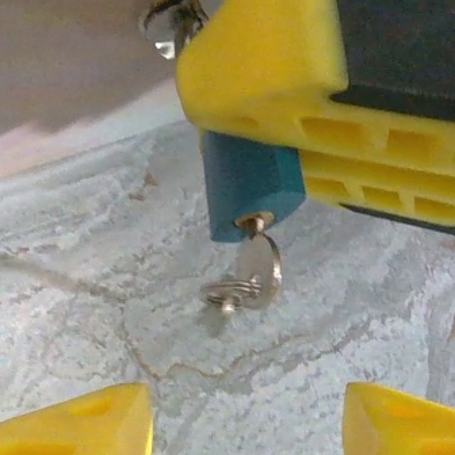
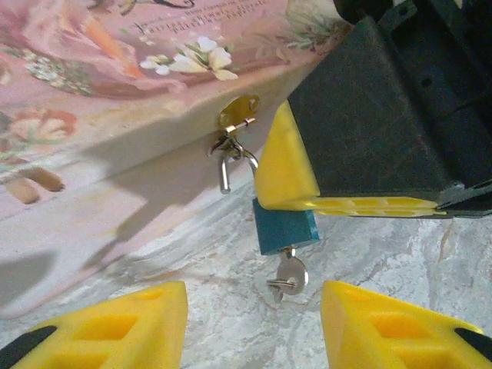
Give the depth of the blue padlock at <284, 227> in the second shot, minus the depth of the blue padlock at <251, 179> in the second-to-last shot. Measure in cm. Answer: 2.1
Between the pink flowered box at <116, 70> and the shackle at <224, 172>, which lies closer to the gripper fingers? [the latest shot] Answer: shackle
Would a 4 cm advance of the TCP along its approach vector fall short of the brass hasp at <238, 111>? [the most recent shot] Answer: Yep
